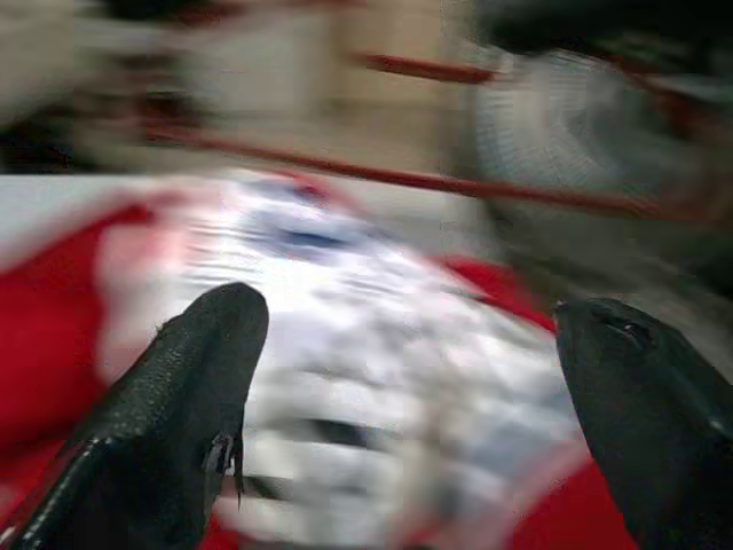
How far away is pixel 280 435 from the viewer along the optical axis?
5.02 inches

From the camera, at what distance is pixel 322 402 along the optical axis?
132mm

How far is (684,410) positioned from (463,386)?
0.288 feet

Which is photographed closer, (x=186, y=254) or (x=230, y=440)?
(x=230, y=440)

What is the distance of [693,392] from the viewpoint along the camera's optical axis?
2.49 inches

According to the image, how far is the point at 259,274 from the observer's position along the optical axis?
0.155 meters

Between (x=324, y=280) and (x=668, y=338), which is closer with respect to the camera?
(x=668, y=338)

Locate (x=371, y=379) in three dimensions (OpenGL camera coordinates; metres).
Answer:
(0.000, -0.031, -0.138)

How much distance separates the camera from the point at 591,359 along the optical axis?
0.279ft

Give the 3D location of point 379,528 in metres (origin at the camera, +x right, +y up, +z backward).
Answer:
(0.002, -0.068, -0.124)

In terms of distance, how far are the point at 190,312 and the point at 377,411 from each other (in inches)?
2.85

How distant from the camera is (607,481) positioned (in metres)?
0.080

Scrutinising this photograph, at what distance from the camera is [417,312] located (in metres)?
0.157

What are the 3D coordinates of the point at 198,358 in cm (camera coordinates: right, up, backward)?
(-2.5, -1.2, -6.8)

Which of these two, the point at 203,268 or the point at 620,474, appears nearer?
the point at 620,474

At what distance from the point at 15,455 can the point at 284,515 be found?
0.116m

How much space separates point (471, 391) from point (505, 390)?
0.040ft

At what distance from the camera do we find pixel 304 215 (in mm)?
181

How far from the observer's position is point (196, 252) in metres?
0.159

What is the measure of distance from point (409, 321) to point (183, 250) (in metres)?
0.081
